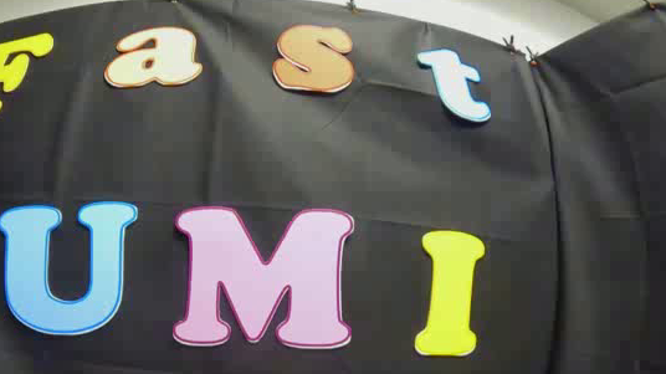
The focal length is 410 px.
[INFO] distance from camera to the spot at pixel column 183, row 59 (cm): 91
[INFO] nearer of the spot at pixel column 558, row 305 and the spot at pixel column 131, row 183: spot at pixel column 131, row 183
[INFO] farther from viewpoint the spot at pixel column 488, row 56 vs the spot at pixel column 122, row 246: spot at pixel column 488, row 56
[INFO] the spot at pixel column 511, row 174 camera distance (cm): 104
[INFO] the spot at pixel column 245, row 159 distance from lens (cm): 85
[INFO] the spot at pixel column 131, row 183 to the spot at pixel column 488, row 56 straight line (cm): 114
